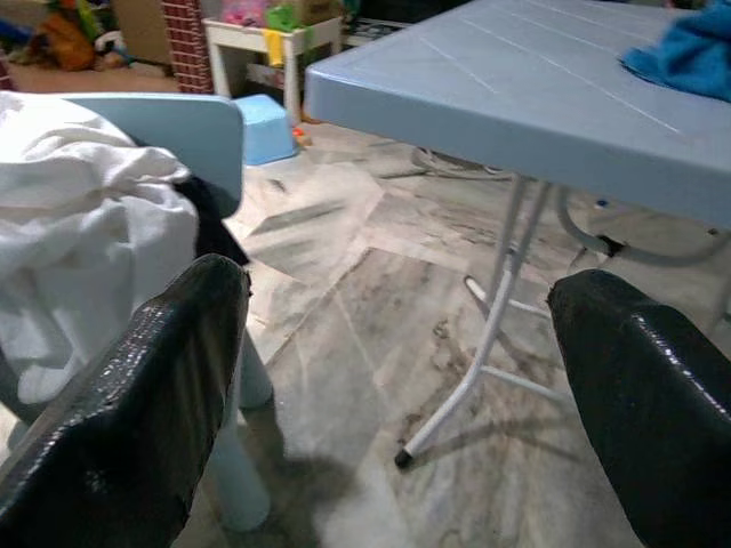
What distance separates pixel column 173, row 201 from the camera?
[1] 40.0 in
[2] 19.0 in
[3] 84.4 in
2
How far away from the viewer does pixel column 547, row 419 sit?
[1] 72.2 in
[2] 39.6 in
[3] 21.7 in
2
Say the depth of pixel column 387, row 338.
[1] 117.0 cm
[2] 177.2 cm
1
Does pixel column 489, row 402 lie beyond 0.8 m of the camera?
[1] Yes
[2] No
1
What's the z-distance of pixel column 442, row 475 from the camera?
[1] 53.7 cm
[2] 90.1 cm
2
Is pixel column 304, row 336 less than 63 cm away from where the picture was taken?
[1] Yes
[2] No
2
